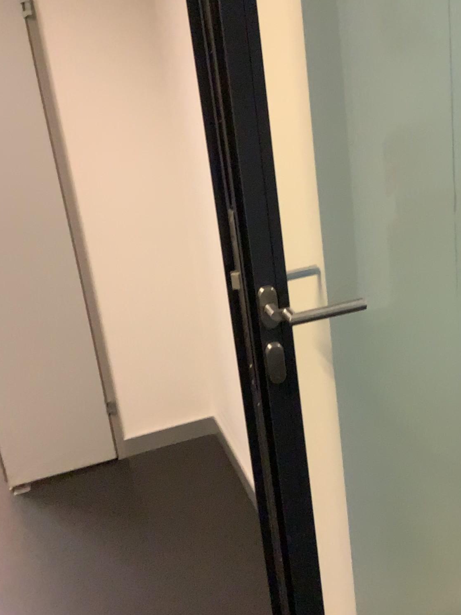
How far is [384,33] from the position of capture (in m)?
1.12

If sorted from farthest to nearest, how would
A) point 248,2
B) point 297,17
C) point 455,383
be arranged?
point 455,383, point 297,17, point 248,2

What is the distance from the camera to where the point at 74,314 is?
8.39 feet

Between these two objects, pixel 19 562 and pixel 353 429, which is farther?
pixel 19 562

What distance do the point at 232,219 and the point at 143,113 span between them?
1489 millimetres

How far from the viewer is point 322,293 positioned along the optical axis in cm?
131

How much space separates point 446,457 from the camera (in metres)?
1.44

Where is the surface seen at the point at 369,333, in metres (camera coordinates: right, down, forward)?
(0.27, 0.05, 1.29)

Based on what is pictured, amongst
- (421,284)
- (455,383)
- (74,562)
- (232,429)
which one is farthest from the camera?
(232,429)

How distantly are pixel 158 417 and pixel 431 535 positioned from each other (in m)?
1.53

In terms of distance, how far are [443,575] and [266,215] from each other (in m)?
1.00

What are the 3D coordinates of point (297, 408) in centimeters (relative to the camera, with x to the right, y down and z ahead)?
(12, 17, 116)

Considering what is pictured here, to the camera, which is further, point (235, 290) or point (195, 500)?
point (195, 500)

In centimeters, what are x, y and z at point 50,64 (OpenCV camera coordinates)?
(-62, -84, 227)

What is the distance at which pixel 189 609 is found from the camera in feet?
6.35

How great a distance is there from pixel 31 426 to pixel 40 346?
329 mm

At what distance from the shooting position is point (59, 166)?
7.79ft

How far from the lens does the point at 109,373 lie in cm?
267

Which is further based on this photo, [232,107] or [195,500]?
[195,500]

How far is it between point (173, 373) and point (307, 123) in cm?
177

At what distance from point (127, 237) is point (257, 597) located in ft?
4.39

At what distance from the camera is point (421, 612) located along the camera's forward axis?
1.54m

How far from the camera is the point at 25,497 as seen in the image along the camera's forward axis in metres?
2.62
